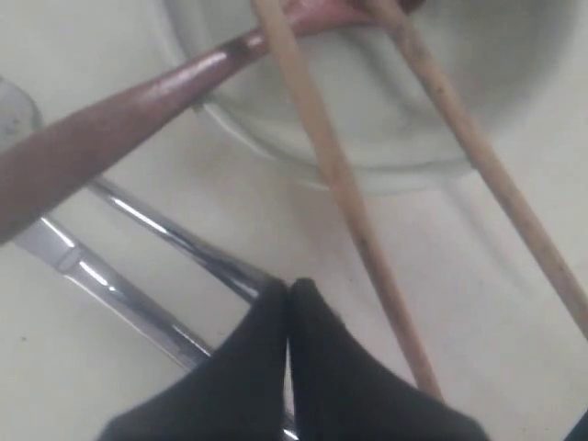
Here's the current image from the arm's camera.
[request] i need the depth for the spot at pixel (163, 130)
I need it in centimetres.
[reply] Approx. 16.8cm.
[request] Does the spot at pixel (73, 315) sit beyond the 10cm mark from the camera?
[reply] Yes.
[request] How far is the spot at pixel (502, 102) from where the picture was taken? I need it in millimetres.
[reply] Approx. 139mm.
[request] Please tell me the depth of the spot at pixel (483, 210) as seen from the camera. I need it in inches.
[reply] Approx. 7.3in.
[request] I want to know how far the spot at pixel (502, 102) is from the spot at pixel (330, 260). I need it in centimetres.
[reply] Approx. 8.2cm.
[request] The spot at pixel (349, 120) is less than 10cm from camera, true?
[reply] No.
